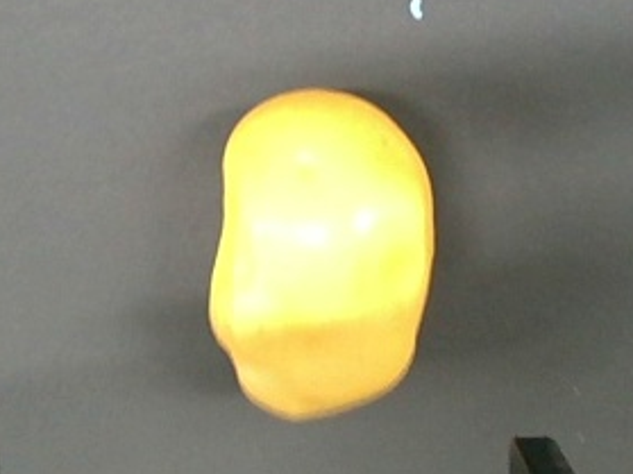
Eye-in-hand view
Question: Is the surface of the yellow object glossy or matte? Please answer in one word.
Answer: Glossy

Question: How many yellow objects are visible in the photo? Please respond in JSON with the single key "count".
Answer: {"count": 1}

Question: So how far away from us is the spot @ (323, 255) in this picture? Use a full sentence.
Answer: The spot @ (323, 255) is at a depth of 22.7 cm.

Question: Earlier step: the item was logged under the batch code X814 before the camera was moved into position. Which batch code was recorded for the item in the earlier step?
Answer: Batch code X814

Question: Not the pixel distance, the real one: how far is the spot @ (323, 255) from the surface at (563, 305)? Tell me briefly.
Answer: Straight-line distance, the spot @ (323, 255) to the surface at (563, 305): 10.0 cm.

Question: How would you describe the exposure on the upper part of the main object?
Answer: The upper part of the main object is brightly lit and overexposed.

